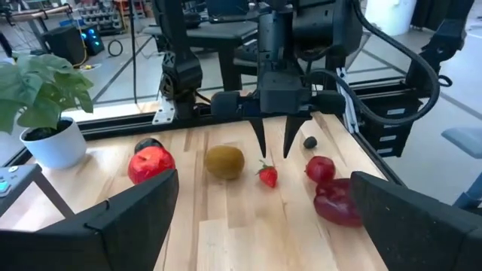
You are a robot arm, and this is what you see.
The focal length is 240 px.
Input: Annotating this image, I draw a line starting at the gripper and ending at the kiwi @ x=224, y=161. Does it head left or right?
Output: left
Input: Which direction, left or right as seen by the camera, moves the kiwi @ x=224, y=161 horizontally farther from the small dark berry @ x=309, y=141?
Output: left
